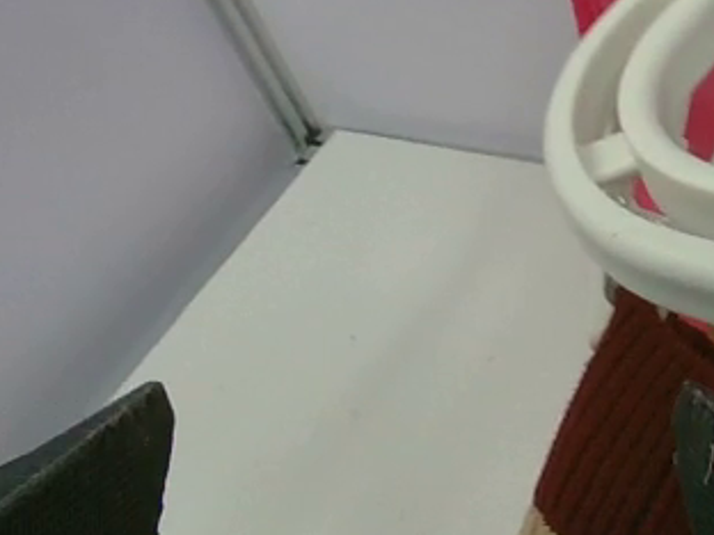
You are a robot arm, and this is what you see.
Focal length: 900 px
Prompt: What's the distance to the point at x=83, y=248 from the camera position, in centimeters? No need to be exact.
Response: 86 centimeters

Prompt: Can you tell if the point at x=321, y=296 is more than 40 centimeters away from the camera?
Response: Yep

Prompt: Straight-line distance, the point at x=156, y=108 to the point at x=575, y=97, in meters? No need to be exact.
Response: 0.79 meters

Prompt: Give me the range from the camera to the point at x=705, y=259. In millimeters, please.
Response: 108 millimeters

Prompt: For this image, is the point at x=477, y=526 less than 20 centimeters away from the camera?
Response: Nope

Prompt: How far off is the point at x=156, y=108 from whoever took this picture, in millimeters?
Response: 890 millimeters

